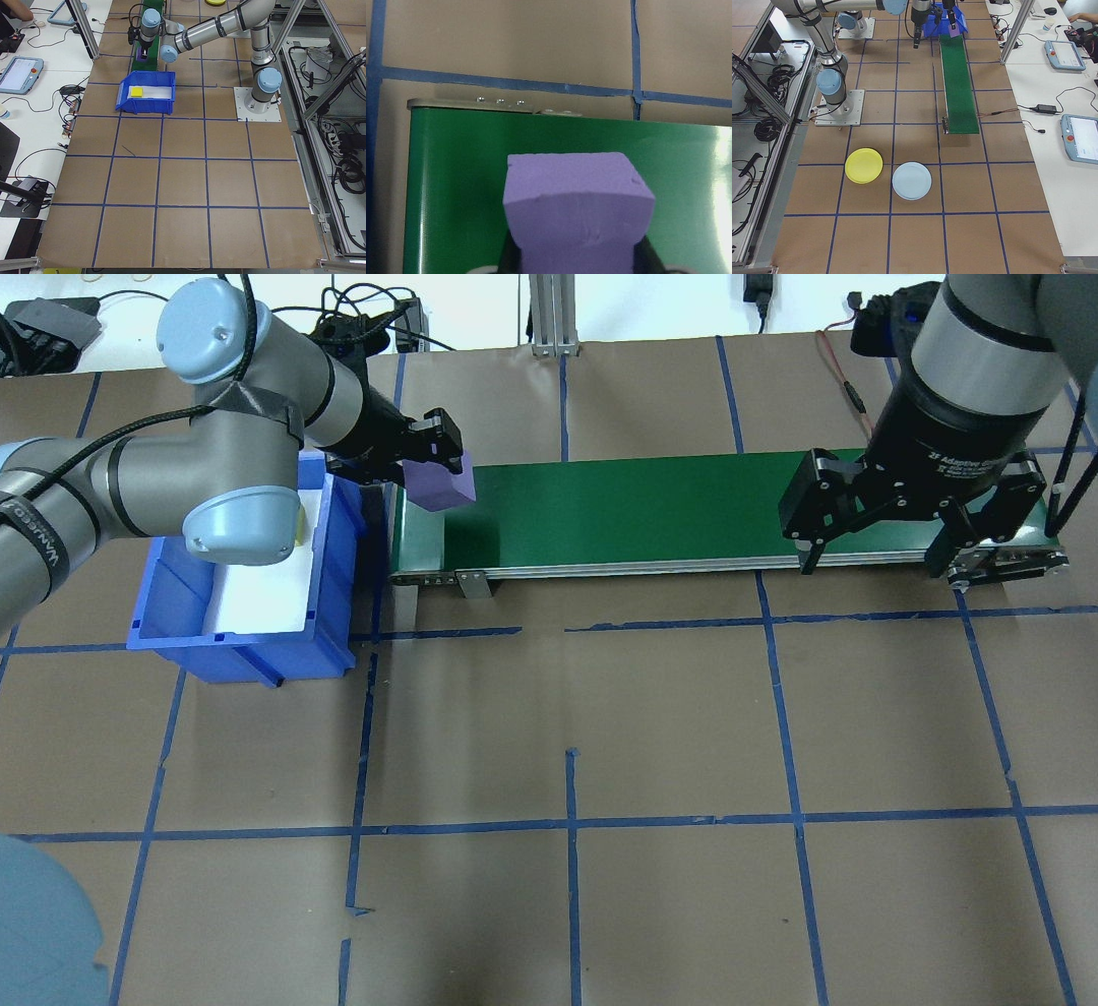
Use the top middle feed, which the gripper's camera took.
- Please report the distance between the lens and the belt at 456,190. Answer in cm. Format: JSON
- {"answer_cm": 22.4}
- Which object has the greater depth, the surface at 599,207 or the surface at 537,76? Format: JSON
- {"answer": "surface at 537,76"}
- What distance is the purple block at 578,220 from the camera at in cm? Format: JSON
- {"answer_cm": 13.8}
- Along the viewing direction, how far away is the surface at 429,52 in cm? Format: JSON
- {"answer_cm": 28.8}
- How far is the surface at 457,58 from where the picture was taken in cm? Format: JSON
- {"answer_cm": 29.5}
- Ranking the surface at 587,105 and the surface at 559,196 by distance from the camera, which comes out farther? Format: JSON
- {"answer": "surface at 587,105"}
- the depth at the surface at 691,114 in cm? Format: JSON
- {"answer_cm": 37.0}
